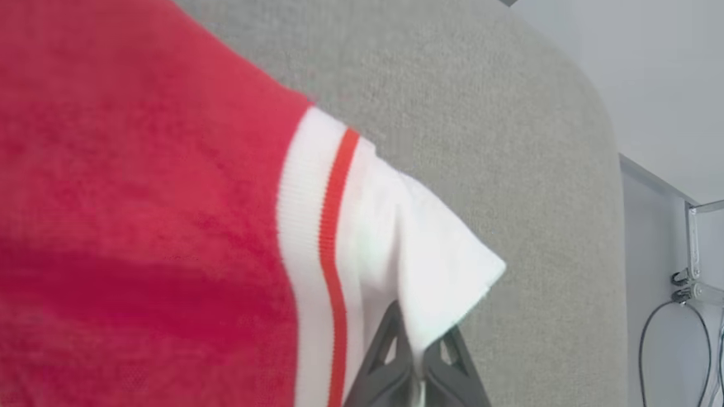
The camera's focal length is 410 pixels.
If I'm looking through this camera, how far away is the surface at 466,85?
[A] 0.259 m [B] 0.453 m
A

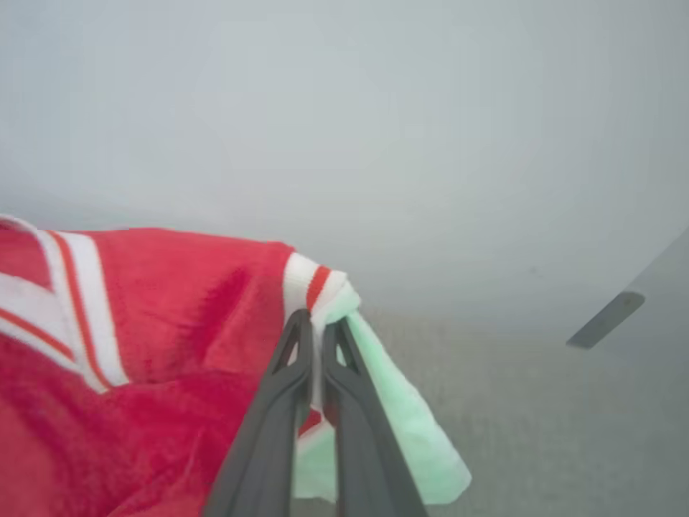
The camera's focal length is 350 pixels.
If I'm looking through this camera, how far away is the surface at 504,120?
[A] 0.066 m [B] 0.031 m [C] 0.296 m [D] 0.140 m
C

